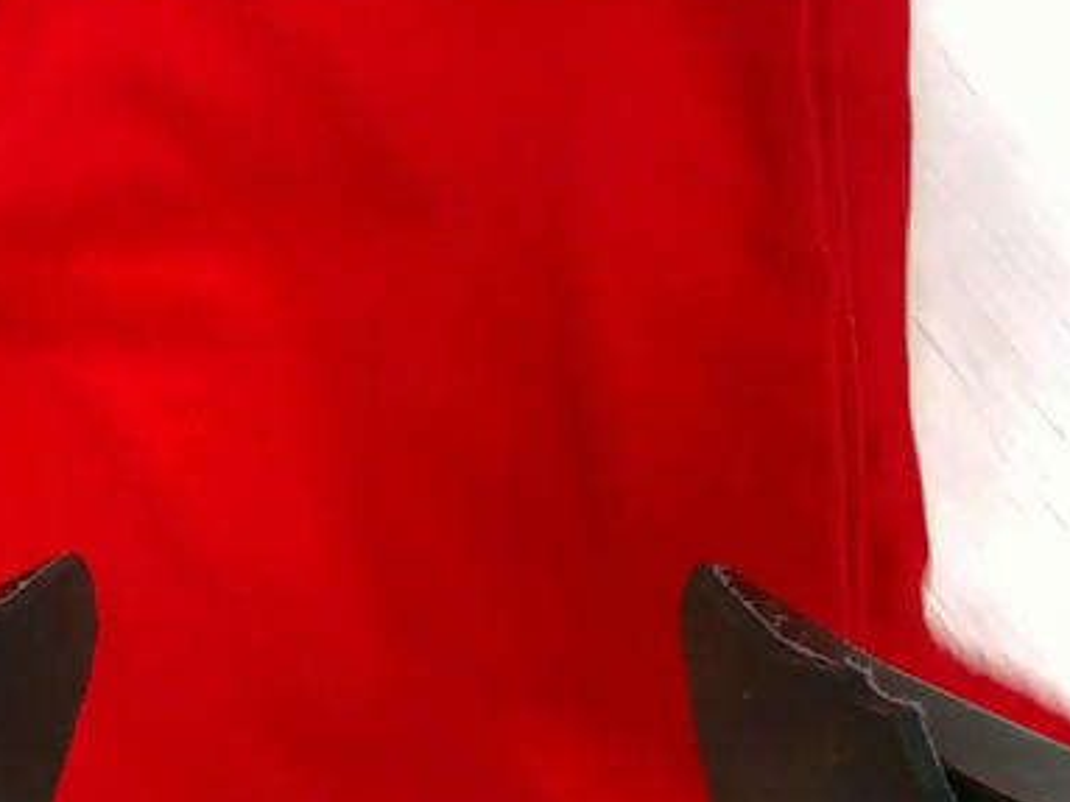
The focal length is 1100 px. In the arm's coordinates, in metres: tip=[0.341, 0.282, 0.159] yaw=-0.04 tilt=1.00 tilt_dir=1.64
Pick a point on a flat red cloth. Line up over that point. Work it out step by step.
Flat red cloth: pixel (375, 339)
Going straight down, the gripper lands at: (484, 591)
Error right in the picture ≈ -0.027 m
Error up in the picture ≈ 0.062 m
Picture right, in the arm's axes = (cos(yaw), sin(yaw)) = (cos(-0.04), sin(-0.04)) = (0.999, -0.040)
Picture up, in the arm's axes = (-sin(yaw), cos(yaw)) = (0.040, 0.999)
Move = error right × picture right + error up × picture up = -0.027 × (0.999, -0.040) + 0.062 × (0.040, 0.999) = (-0.024, 0.063) m
Goal = tip + move = (0.341, 0.282) + (-0.024, 0.063) = (0.317, 0.345) m
Length of the move = √((-0.024)² + 0.063²) = 0.067 m
Lined up before moving (within 0.02 m)? 0.067 ≥ 0.02, so no
